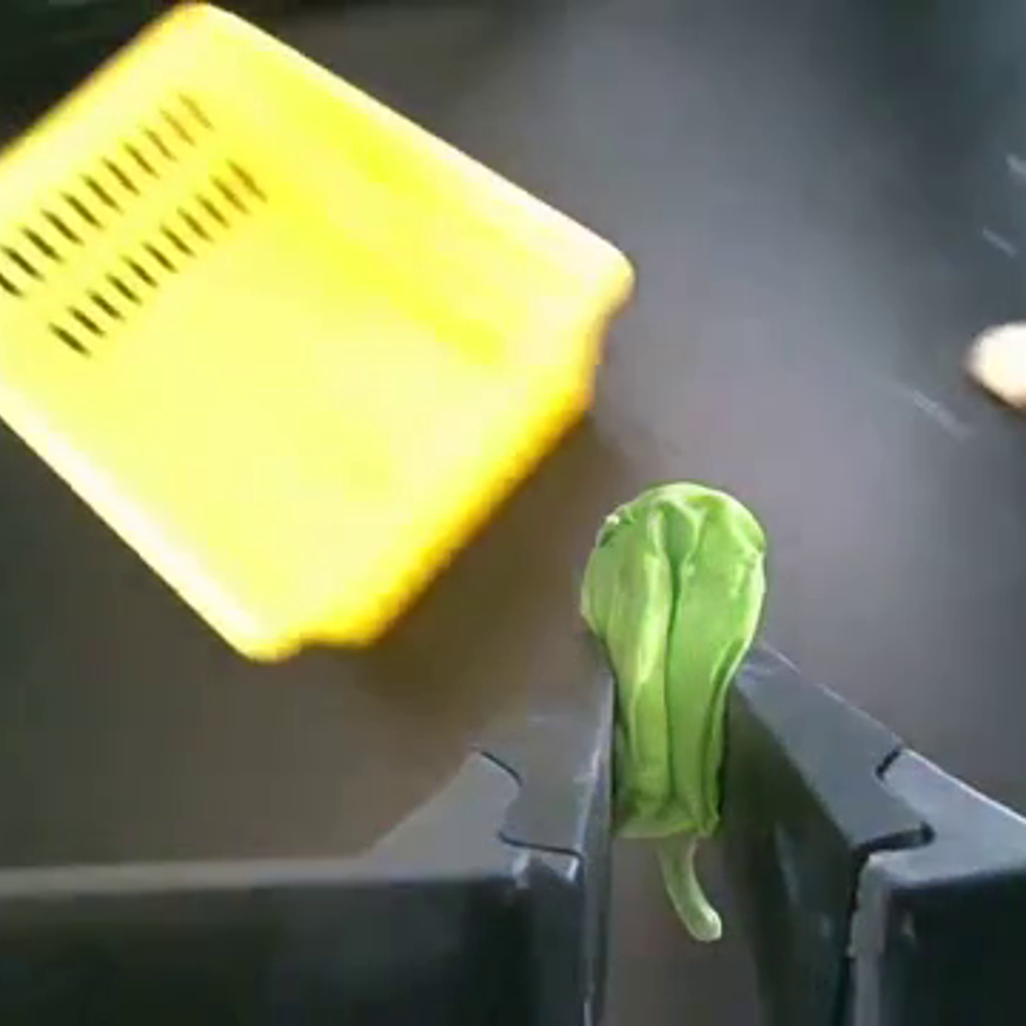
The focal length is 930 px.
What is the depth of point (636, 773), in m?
0.093
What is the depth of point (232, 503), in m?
0.246
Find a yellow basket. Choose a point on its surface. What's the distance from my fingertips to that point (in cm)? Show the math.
Where the fingertips would meet: pixel (681, 672), depth ≈ 10.9 cm
Yellow basket: pixel (243, 360), depth ≈ 26.3 cm
Forward = object depth − fingertip depth = 26.3 − 10.9 = 15.4 cm
Right of the fingertips ≈ -11.0 cm
Down from the fingertips ≈ -6.2 cm
Total distance = √(forward² + right² + down²) = √(15.4² + (-11.0)² + (-6.2)²) = 19.9 cm
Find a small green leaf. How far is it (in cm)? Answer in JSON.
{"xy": [671, 662], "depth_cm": 9.7}
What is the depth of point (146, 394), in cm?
26.2
